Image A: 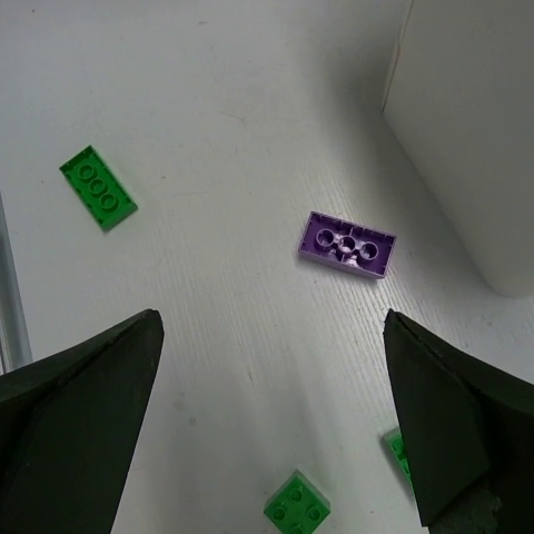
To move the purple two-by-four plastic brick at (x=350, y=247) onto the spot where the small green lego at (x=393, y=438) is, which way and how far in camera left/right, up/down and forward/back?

right: 2.6 cm, down: 13.1 cm, back: 2.4 cm

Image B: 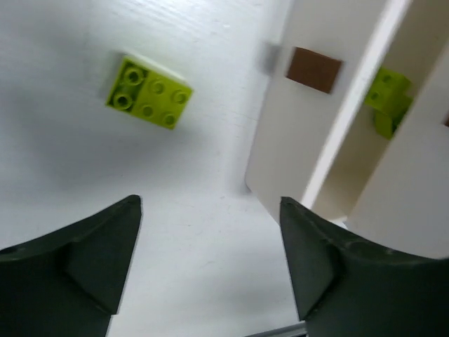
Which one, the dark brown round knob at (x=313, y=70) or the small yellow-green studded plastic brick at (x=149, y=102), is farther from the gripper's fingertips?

the dark brown round knob

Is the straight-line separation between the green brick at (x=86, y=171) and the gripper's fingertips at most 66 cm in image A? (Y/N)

Y

